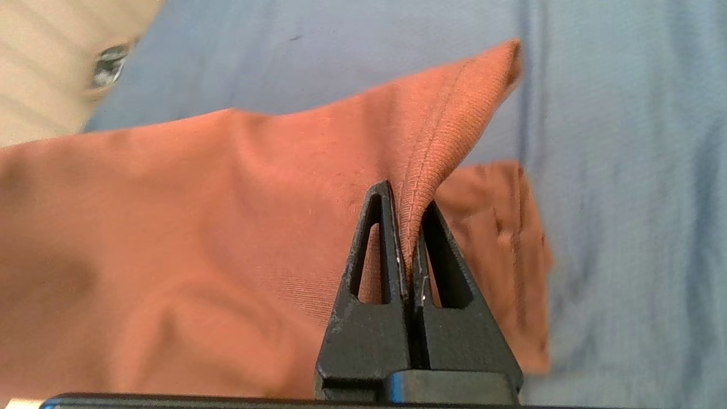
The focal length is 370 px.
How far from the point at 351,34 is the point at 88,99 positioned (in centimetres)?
107.1

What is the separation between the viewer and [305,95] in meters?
0.428

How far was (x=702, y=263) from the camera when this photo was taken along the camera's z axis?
25.8 cm

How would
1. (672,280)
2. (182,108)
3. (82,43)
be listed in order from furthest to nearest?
(82,43) > (182,108) > (672,280)

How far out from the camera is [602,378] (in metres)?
0.252

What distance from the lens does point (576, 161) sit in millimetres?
310

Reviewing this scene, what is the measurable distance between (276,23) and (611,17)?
0.392 m

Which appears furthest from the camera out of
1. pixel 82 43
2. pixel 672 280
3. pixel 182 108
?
pixel 82 43

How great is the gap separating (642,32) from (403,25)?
0.782 feet

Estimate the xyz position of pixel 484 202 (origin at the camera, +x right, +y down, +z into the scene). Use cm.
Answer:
(10.1, -0.2, 30.3)

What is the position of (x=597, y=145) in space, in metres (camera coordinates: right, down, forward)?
(0.203, -0.052, 0.310)

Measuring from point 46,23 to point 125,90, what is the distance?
0.750 metres

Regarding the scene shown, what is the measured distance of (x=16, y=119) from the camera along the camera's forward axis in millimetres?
951

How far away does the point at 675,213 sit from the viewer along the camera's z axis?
0.900 feet

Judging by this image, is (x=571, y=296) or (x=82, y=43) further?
(x=82, y=43)

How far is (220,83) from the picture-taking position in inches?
18.74

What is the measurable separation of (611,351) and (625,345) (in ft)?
0.033

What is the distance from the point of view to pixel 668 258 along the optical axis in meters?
0.265

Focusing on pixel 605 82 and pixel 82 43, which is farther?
pixel 82 43

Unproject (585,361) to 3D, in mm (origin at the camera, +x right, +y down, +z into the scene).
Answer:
(162, 114, 261)

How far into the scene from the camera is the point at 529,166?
0.321 m

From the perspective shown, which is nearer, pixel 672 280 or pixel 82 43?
pixel 672 280

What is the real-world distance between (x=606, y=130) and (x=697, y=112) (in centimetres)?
6.9
